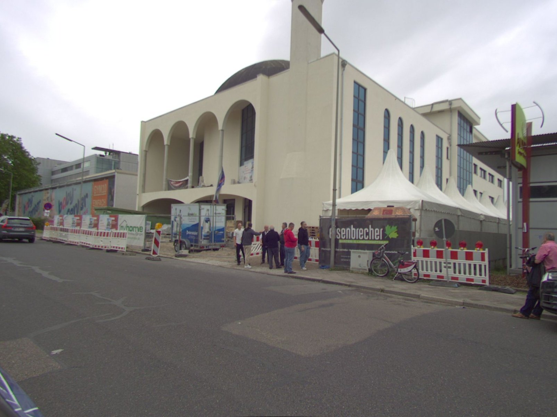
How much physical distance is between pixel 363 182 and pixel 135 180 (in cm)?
2853

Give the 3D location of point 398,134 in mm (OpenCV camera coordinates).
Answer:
(9469, -5724, 27483)

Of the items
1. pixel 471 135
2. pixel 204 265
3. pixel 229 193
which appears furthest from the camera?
pixel 471 135

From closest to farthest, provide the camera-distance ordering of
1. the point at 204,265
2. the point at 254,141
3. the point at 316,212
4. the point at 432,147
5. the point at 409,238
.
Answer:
1. the point at 409,238
2. the point at 204,265
3. the point at 316,212
4. the point at 254,141
5. the point at 432,147

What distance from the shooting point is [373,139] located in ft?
79.5

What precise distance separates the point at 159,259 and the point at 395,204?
36.1ft

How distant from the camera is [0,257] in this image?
13.2 meters

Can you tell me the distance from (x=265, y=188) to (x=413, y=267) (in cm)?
1468

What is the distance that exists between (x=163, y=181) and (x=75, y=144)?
887cm

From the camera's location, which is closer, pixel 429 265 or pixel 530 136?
pixel 530 136

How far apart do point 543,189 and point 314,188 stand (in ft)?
36.7

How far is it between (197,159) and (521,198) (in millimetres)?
33337

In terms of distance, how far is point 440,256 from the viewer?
10.4 meters

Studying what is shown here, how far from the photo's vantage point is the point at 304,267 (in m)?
12.9

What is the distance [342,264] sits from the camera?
12700mm

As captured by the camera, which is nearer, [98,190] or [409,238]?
[409,238]

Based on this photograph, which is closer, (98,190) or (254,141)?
(254,141)

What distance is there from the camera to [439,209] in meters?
16.0

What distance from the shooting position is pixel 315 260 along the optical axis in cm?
1363

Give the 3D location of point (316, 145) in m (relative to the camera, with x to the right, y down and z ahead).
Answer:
(2.33, -3.72, 21.13)

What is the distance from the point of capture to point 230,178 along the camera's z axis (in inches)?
1129

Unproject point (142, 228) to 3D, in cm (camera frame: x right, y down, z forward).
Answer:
(-756, 108, 1935)

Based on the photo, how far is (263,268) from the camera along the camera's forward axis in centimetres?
1352
